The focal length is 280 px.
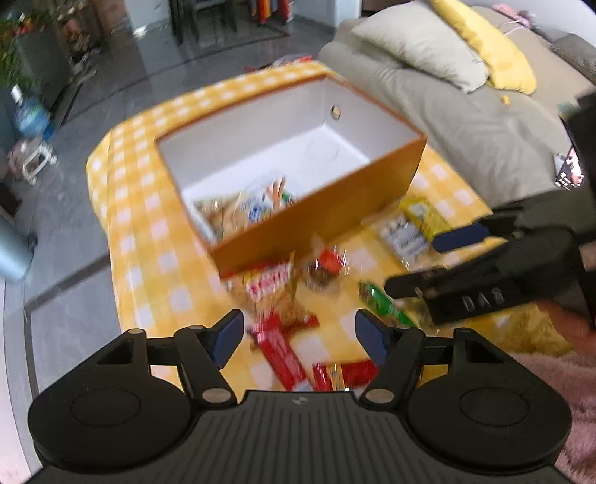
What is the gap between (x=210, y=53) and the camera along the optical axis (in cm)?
176.0

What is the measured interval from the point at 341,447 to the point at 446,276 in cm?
12.0

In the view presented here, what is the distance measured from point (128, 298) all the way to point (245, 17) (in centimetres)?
348.4

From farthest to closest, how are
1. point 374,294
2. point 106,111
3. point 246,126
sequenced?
point 106,111, point 246,126, point 374,294

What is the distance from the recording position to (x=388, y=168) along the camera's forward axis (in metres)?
0.303

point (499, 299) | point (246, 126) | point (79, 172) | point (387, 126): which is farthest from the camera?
point (79, 172)

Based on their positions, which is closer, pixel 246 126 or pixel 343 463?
pixel 343 463

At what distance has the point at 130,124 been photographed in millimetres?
539

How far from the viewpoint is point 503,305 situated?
104mm

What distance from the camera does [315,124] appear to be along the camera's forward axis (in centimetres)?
47.3

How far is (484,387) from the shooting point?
0.176 feet

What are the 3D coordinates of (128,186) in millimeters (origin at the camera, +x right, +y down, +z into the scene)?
(-310, -115, 427)

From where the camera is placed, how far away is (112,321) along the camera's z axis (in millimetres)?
708

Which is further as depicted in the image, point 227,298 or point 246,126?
point 246,126

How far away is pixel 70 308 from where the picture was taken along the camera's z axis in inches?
28.49

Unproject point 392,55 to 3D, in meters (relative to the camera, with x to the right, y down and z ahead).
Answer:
(0.291, -0.605, 0.677)

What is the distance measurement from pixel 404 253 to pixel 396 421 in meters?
0.303

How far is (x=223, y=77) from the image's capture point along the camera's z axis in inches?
58.03

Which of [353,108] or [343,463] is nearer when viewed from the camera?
[343,463]

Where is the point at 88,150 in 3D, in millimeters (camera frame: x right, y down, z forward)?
(-1218, -573, 1188)

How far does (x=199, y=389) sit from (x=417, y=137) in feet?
1.185

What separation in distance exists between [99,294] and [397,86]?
3.729 feet

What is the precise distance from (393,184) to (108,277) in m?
0.911
